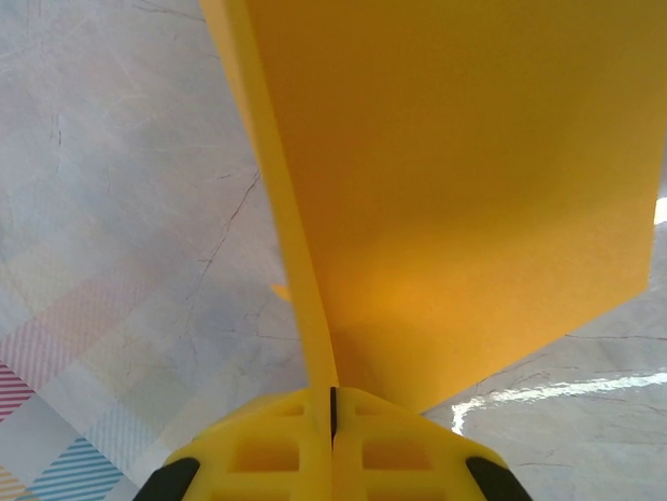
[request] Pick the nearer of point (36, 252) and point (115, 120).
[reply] Point (115, 120)
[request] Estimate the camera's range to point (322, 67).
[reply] 9.6 centimetres
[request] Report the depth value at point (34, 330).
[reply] 36.4 centimetres
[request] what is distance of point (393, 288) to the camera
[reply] 12.3 centimetres
